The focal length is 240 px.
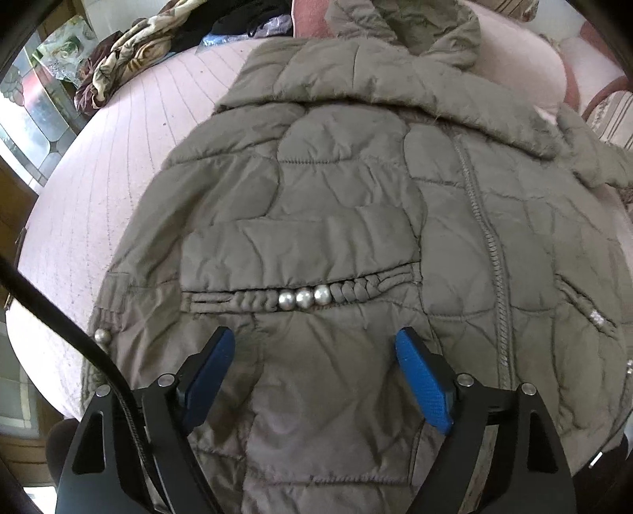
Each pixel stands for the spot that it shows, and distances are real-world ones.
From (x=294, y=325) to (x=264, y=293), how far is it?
24mm

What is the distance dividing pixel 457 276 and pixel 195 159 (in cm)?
20.6

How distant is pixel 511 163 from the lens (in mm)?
172

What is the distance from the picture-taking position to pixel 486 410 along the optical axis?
0.167ft

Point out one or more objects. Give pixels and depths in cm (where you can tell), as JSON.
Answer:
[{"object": "hood", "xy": [427, 28]}, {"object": "quilted olive-brown jacket", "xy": [356, 206], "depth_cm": 15.3}, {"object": "closed zipper", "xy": [488, 237], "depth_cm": 14.1}, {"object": "pale pink quilted bed cover", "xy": [118, 157]}]

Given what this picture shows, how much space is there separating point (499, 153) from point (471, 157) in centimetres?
5.1

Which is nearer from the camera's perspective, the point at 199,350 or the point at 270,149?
the point at 199,350

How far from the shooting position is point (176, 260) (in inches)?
5.37

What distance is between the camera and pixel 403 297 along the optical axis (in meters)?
0.13

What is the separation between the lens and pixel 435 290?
12.7 cm

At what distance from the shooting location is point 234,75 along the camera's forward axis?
0.984 feet

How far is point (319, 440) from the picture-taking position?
9.9 centimetres

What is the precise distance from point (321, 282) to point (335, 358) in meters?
0.04

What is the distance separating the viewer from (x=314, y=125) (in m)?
0.18

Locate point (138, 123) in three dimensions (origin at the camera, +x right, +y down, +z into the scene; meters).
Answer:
(-0.291, -0.234, 0.269)

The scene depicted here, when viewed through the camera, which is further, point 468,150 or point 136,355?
point 468,150

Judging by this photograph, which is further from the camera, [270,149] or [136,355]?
[270,149]

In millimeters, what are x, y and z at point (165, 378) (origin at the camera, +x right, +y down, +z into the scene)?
(-54, 41, 68)
